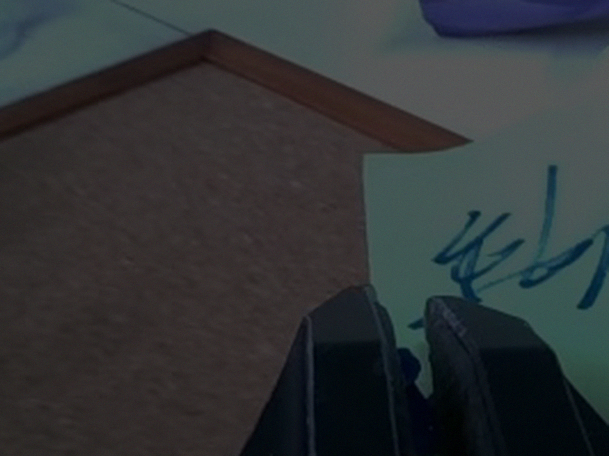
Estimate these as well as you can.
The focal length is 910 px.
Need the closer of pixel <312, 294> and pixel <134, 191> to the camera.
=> pixel <312, 294>
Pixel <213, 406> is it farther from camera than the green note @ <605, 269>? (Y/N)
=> Y
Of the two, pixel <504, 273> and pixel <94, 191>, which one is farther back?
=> pixel <94, 191>
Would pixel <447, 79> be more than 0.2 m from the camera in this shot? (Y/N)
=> Y
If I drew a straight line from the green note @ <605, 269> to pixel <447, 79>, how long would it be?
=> 0.237 m
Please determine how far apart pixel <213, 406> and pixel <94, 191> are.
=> 0.097 m
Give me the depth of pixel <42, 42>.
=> 0.374 m
